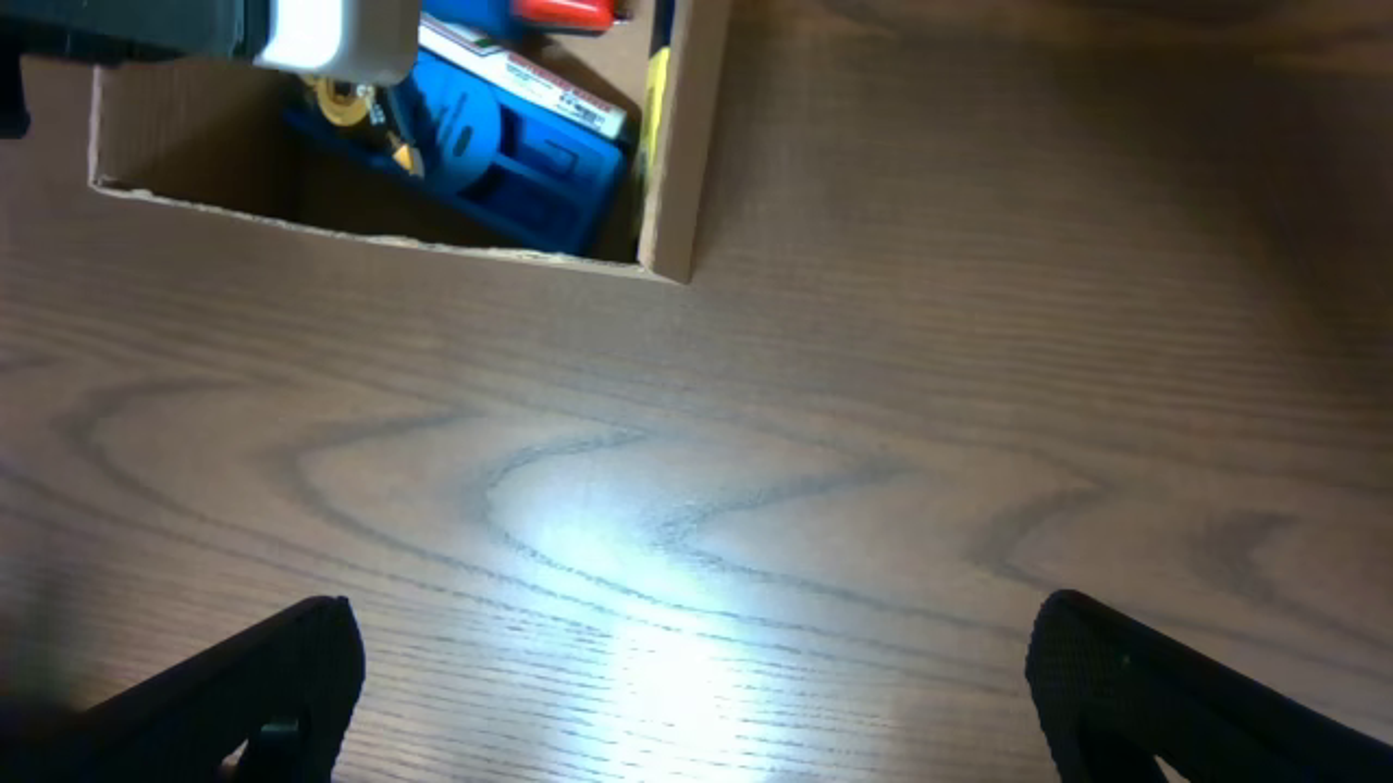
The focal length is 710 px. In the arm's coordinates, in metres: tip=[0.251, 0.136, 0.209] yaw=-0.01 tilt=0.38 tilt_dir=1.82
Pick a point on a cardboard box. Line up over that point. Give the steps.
Cardboard box: at (196, 142)
Where the gripper would land: (743, 437)
Gap right in the image ~ -0.204 m
Gap up in the image ~ 0.115 m
Image right, in the arm's axes = (cos(yaw), sin(yaw)) = (cos(-0.01), sin(-0.01)) = (1.000, -0.010)
Image up, in the arm's axes = (-sin(yaw), cos(yaw)) = (0.010, 1.000)
Move = gap right * image right + gap up * image up = -0.204 * (1.000, -0.010) + 0.115 * (0.010, 1.000) = (-0.203, 0.117) m
New position = tip + move = (0.251, 0.136) + (-0.203, 0.117) = (0.048, 0.253) m
Length of the move = sqrt((-0.203)**2 + 0.117**2) = 0.234 m
Lined up already (within 0.02 m)? 0.234 >= 0.02, so no
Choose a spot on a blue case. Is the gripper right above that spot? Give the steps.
Blue case: at (525, 170)
Where the gripper would land: (743, 437)
Gap right in the image ~ -0.089 m
Gap up in the image ~ 0.111 m
Image right, in the arm's axes = (cos(yaw), sin(yaw)) = (cos(-0.01), sin(-0.01)) = (1.000, -0.010)
Image up, in the arm's axes = (-sin(yaw), cos(yaw)) = (0.010, 1.000)
Move = gap right * image right + gap up * image up = -0.089 * (1.000, -0.010) + 0.111 * (0.010, 1.000) = (-0.088, 0.112) m
New position = tip + move = (0.251, 0.136) + (-0.088, 0.112) = (0.163, 0.248) m
Length of the move = sqrt((-0.088)**2 + 0.112**2) = 0.142 m
Lined up (within 0.02 m)? 0.142 >= 0.02, so no
